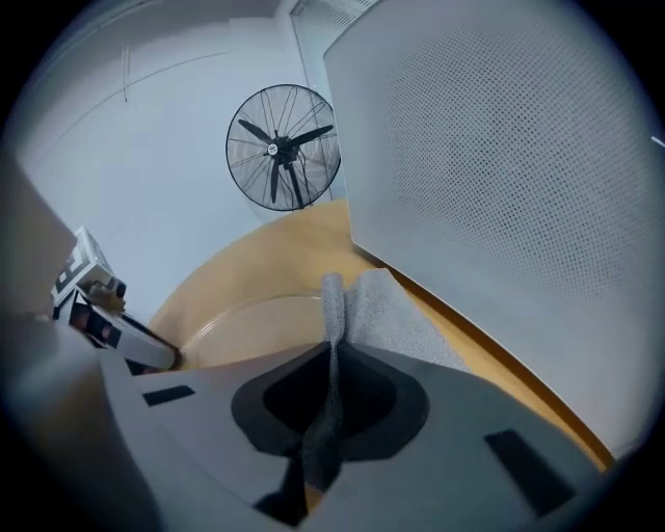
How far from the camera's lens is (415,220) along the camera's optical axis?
0.378 feet

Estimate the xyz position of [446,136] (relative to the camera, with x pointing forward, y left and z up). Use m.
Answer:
(0.063, -0.064, 0.074)

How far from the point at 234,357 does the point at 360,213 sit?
21.1 cm

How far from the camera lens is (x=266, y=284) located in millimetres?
221

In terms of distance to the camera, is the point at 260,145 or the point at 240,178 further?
the point at 240,178

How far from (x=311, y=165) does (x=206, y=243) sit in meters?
0.987

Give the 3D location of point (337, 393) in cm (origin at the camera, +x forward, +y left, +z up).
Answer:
(9.4, -0.3, -9.0)

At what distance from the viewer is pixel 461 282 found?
95 mm

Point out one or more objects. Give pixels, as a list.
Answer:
- cloth [388, 312]

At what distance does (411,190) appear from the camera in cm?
10.5

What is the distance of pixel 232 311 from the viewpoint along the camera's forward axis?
7.21 inches

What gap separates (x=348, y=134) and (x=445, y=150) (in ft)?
0.341

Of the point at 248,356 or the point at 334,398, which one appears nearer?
the point at 334,398

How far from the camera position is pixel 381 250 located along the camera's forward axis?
17.3cm

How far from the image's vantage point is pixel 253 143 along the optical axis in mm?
756

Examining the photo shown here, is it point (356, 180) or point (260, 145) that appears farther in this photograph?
point (260, 145)

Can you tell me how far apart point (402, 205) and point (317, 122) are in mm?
943

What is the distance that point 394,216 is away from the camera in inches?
5.27
